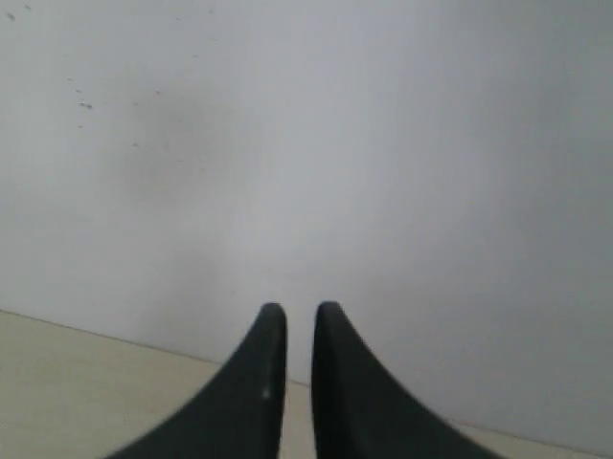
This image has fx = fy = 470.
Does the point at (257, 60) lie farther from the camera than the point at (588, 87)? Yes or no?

Yes

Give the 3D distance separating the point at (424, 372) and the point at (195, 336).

0.298 m

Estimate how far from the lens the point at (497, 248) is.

0.512 m

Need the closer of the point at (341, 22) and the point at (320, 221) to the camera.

The point at (341, 22)

